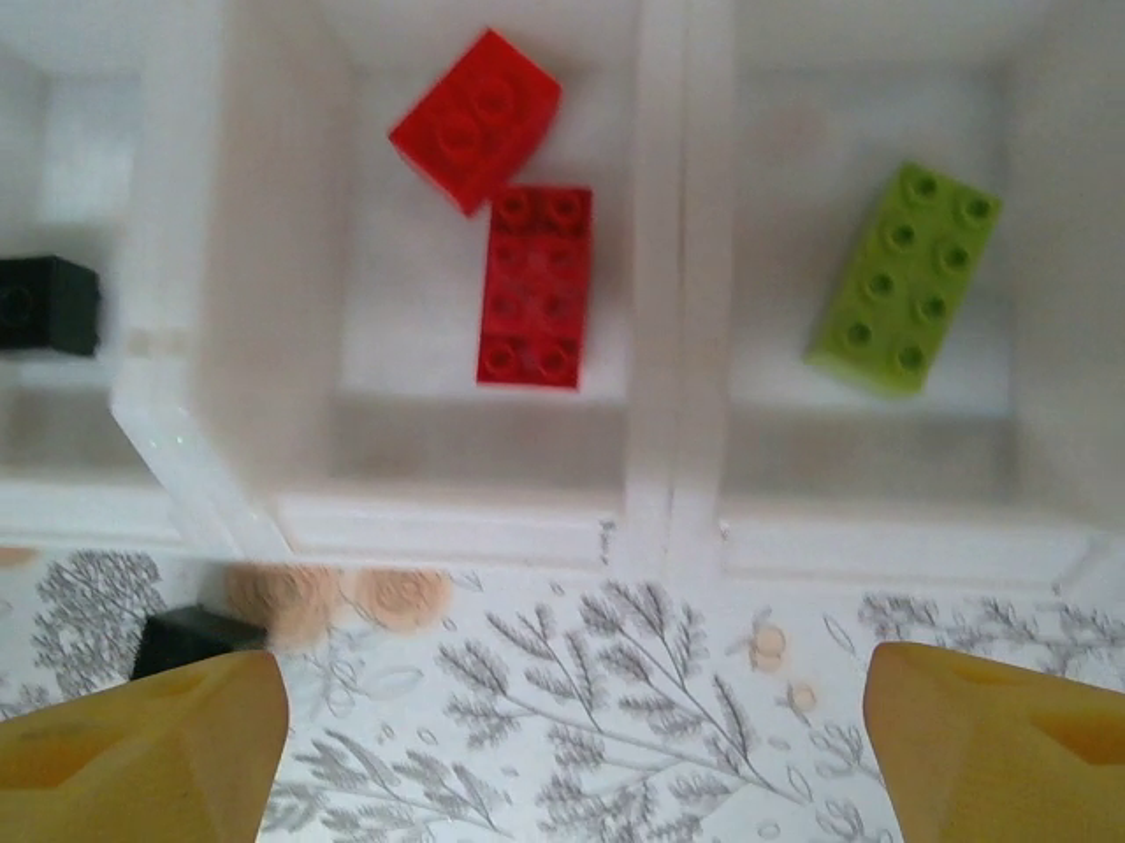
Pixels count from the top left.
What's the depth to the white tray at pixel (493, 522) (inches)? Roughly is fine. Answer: roughly 7in
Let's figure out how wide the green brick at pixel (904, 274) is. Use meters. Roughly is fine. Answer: roughly 0.03m
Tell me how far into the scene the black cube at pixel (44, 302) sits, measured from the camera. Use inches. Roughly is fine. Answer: roughly 9in
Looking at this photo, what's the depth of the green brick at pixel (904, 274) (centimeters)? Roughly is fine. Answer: roughly 20cm
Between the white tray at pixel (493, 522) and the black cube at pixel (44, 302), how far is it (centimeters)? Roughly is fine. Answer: roughly 17cm
